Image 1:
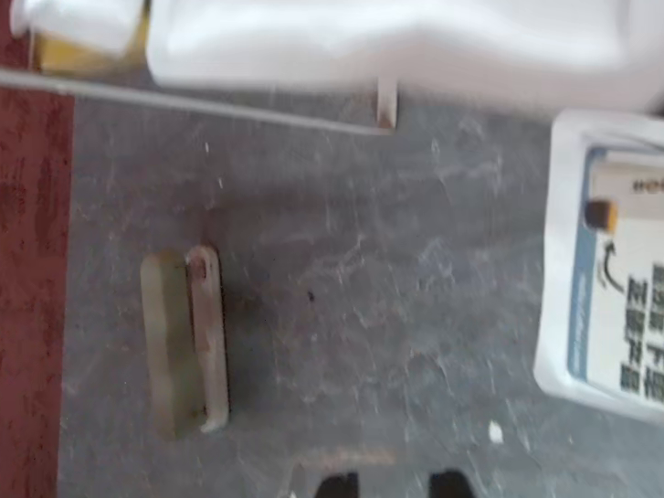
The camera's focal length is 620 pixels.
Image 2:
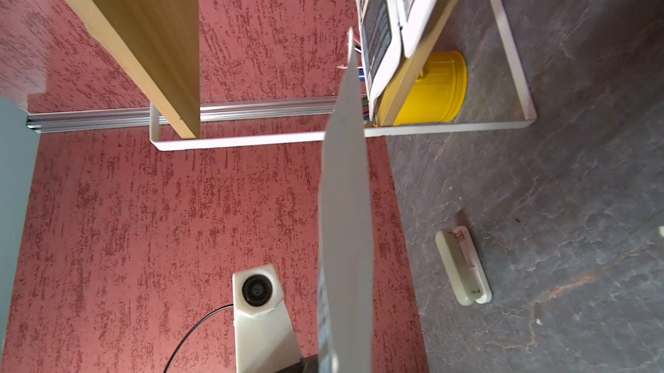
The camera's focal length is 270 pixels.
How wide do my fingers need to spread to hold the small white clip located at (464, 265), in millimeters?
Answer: 47 mm
